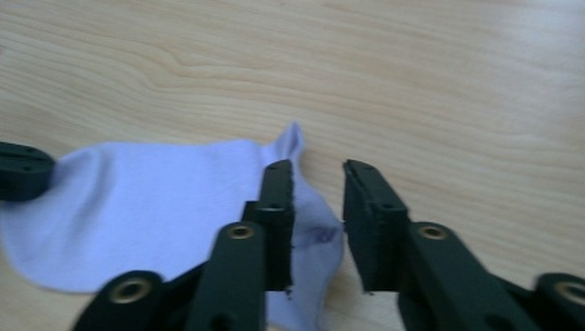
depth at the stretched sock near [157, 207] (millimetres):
150
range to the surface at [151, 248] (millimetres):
138
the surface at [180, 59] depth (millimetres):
220
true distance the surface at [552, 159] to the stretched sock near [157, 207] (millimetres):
202
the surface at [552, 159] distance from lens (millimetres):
153
